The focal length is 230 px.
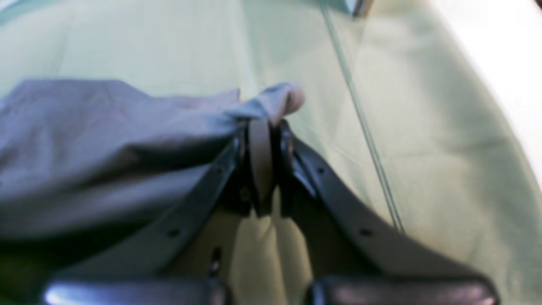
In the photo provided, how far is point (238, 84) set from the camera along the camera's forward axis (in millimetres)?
302

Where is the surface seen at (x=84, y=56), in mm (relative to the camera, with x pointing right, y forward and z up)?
(-256, 314, 132)

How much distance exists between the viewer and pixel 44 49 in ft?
1.04

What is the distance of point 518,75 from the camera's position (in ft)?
0.97

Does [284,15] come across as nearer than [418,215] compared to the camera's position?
No

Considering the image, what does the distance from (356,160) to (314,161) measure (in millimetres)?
194

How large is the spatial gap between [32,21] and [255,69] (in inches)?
13.67

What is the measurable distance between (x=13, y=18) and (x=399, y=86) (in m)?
0.57

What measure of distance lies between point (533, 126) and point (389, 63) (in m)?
0.18

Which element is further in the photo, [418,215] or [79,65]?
[79,65]

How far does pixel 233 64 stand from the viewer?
31.4 centimetres

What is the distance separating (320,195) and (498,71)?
380mm

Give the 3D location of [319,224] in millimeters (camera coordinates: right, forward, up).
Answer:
(15, 72, -22)

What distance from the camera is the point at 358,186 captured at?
0.25 metres

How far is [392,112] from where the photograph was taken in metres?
0.28

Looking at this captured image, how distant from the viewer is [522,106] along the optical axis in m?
0.28

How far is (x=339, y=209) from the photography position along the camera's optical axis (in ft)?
0.21

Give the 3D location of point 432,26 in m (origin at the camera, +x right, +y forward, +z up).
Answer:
(0.224, 0.321, 0.177)

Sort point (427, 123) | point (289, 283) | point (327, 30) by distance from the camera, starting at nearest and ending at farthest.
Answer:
point (289, 283) → point (427, 123) → point (327, 30)

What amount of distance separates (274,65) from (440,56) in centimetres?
22.0

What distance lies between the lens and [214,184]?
0.254 ft

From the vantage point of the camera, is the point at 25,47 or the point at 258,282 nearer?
the point at 258,282

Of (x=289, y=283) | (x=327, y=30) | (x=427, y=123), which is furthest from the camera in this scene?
(x=327, y=30)
